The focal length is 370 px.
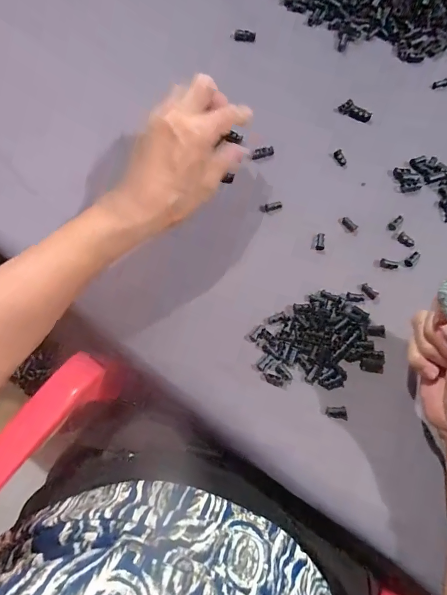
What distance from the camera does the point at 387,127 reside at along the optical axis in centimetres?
39.7

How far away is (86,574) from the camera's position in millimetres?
214

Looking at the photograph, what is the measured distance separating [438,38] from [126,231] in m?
0.43

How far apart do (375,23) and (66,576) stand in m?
0.59

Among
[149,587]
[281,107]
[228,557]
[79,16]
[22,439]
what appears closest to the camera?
[149,587]

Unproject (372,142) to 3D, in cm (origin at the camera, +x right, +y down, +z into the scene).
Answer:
(16.0, -16.7, 39.8)

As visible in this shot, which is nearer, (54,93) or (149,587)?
(149,587)

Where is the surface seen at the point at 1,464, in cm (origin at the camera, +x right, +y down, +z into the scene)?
(-19.1, 14.4, 31.8)

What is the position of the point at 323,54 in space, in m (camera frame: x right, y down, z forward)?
(0.116, -0.283, 0.430)

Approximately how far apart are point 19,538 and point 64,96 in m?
0.49

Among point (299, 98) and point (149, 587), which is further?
point (299, 98)

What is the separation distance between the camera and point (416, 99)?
0.41m

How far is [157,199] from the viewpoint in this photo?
285 mm

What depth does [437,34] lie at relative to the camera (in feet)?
1.40

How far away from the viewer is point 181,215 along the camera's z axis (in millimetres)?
302

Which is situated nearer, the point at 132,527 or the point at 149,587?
the point at 149,587

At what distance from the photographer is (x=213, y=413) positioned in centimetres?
35.4

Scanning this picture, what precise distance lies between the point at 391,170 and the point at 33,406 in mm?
423

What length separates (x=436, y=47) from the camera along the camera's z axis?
0.43 meters

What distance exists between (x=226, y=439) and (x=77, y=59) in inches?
19.66

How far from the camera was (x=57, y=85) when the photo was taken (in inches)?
18.53

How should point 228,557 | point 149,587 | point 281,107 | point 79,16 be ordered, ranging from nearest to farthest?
point 149,587 → point 228,557 → point 281,107 → point 79,16

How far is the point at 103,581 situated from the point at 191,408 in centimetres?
15.7
